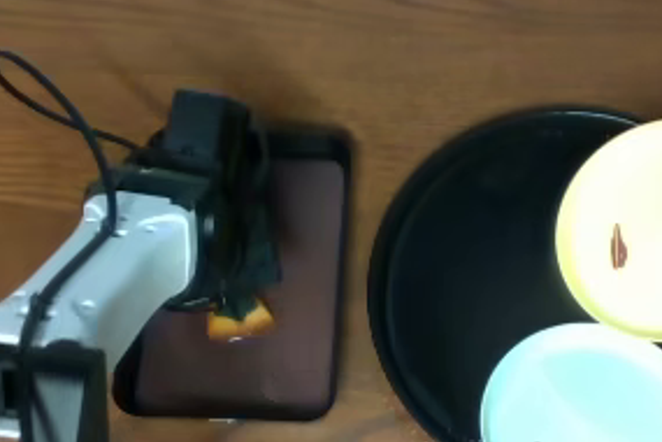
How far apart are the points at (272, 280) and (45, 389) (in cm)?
38.1
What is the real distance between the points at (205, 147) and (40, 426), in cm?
30.5
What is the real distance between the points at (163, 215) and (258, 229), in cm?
22.4
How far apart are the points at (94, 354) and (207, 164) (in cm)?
27.3
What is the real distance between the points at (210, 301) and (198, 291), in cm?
1.4
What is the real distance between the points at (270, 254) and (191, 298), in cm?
7.1
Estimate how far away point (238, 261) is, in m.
0.801
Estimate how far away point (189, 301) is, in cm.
83.7
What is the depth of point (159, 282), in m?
0.612
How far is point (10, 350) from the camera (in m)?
0.487
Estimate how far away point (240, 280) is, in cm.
83.8
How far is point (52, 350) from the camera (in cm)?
47.6
